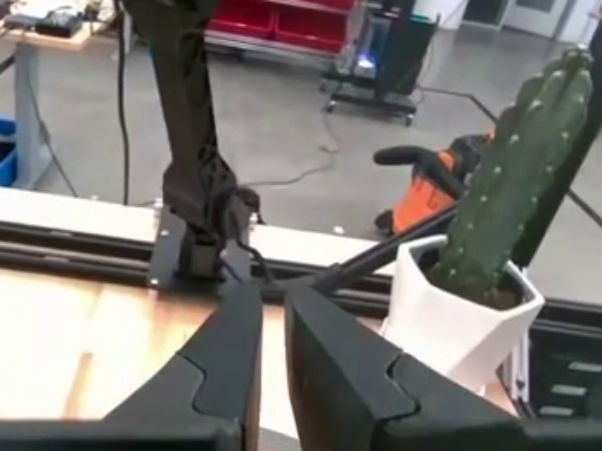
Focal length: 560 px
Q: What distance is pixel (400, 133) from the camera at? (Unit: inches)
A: Roughly 158.0 inches.
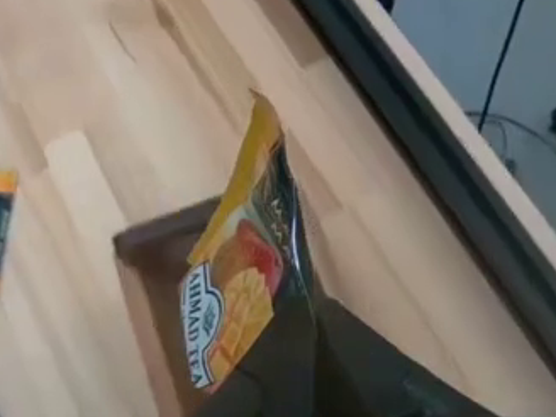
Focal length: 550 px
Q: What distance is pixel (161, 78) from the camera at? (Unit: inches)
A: Roughly 11.4 inches.
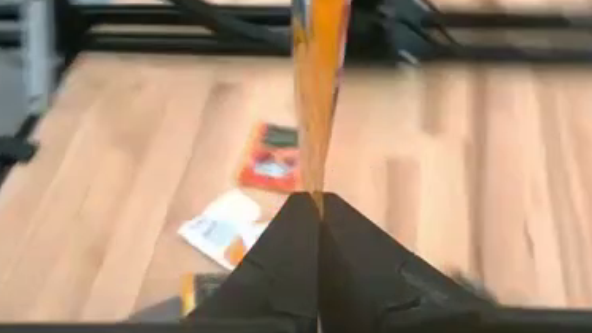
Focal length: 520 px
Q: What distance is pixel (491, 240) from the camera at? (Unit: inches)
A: Roughly 17.7 inches.
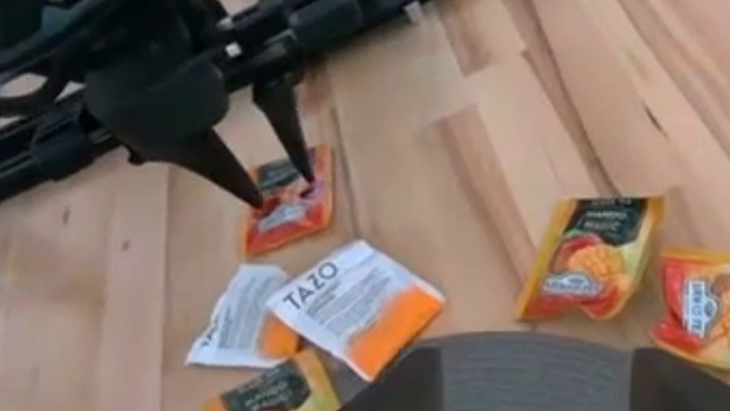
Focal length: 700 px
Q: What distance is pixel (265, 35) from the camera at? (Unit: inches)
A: Roughly 15.3 inches.
